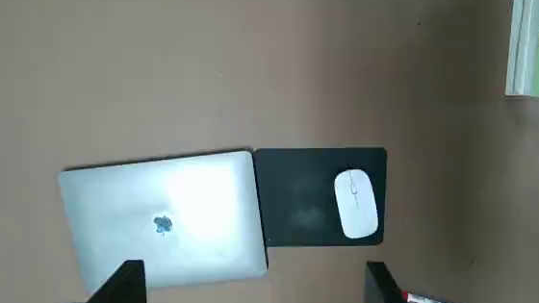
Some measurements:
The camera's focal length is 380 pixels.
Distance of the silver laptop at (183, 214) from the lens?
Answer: about 0.589 m
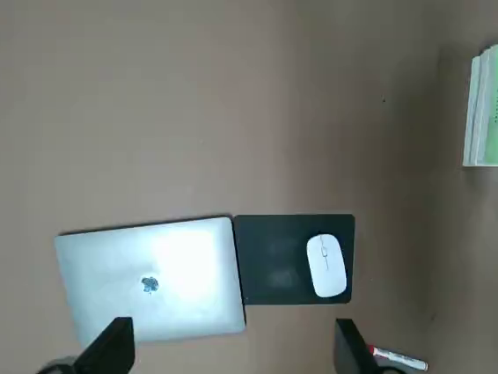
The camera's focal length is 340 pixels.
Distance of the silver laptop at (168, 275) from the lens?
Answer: about 0.589 m
